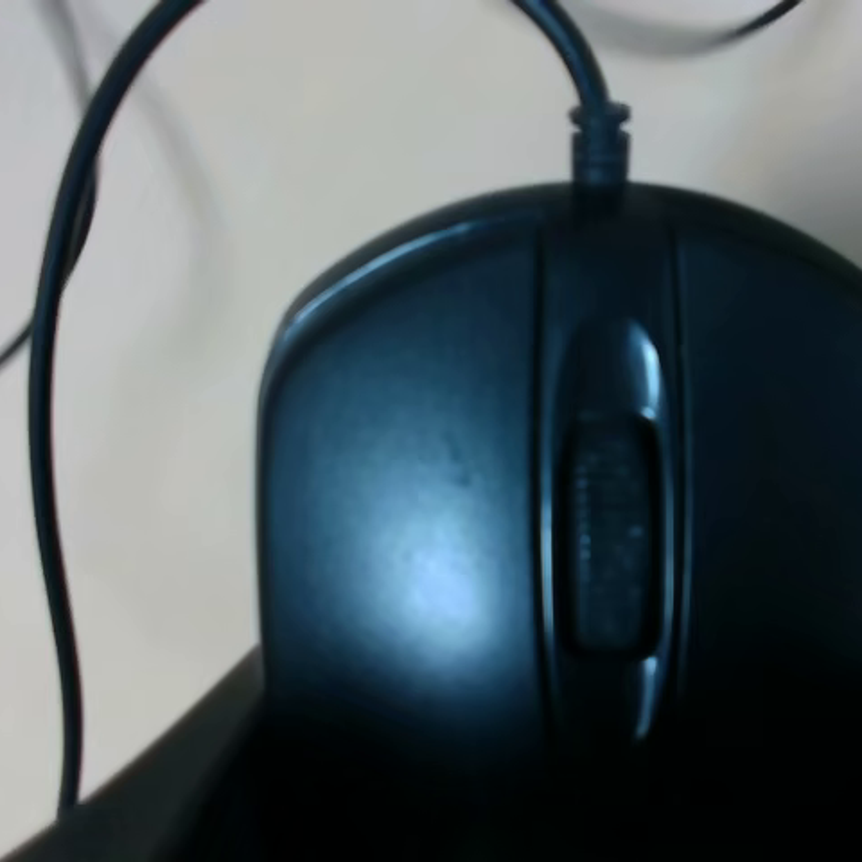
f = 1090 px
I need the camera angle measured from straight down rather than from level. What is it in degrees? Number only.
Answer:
16
